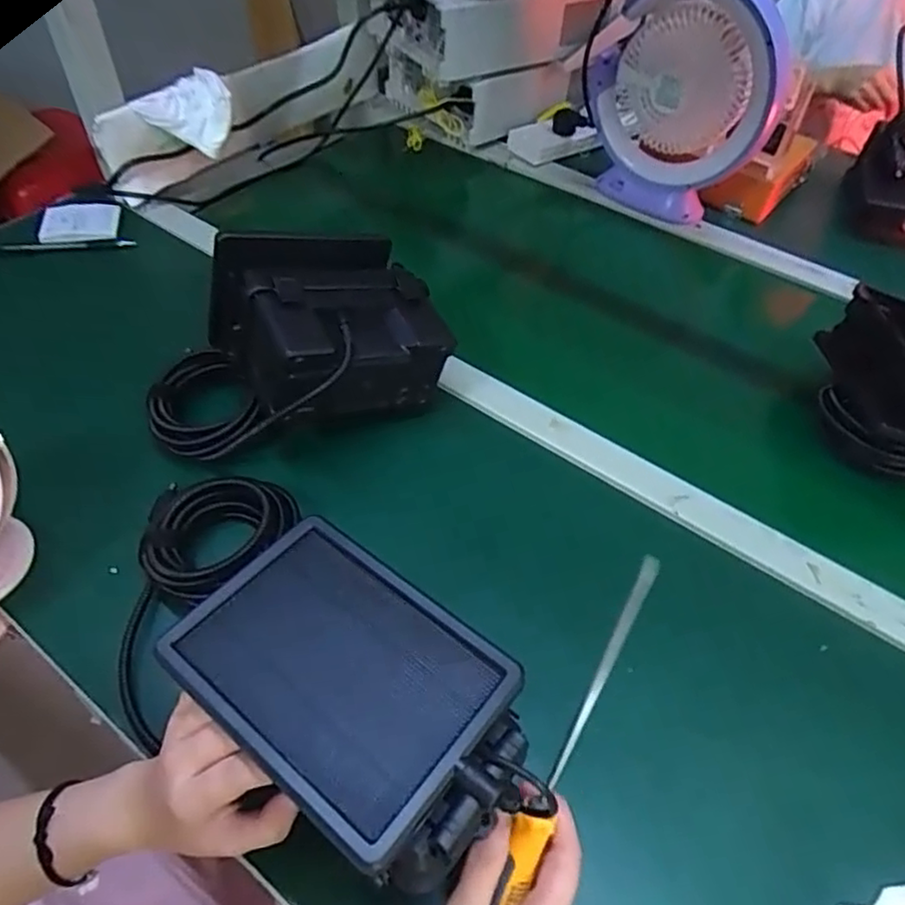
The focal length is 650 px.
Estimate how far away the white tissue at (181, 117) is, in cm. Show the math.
Edge pixels: (128, 104), (219, 155)
Physical span ≈ 13.9 cm
Apparent span = √((219 − 128)² + (155 − 104)²) = 104 px
Distance from the camera = focal length × physical span ÷ apparent span = 650 × 13.9 ÷ 104 = 86.9 cm
